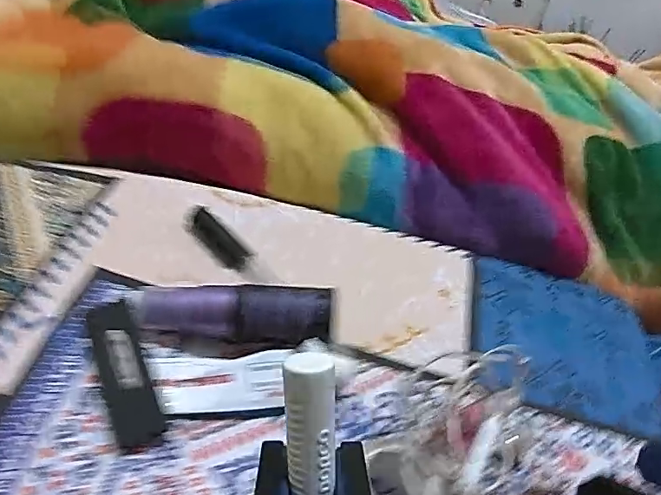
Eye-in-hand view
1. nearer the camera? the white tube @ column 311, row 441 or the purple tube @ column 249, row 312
white tube
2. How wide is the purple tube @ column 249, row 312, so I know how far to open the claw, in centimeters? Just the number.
2.3
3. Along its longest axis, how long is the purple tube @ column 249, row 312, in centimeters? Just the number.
8.8
